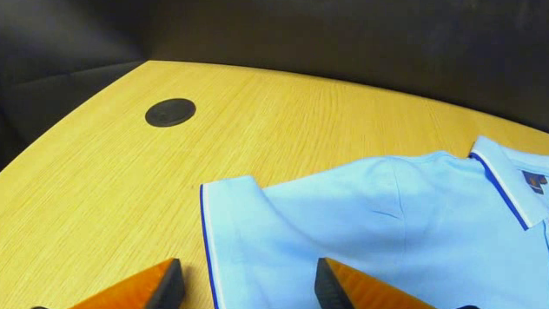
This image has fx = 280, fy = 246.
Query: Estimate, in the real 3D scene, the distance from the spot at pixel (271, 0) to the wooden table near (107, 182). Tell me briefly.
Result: Roughly 24.7 centimeters.
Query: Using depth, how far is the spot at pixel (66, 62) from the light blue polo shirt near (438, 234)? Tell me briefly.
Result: Just about 50.8 centimeters.
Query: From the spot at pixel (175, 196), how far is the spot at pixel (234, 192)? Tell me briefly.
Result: Looks like 4.1 centimeters.
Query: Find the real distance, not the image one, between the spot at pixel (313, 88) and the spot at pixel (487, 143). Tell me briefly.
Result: approx 19.5 centimeters
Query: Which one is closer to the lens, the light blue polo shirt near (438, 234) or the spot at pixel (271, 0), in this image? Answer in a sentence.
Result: The light blue polo shirt near (438, 234) is nearer.
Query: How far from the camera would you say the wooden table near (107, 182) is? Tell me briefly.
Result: About 17.9 centimeters.
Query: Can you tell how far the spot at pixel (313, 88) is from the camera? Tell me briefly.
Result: Estimated at 28.5 centimeters.
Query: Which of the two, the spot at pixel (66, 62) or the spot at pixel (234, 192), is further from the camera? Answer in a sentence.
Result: The spot at pixel (66, 62) is the more distant one.
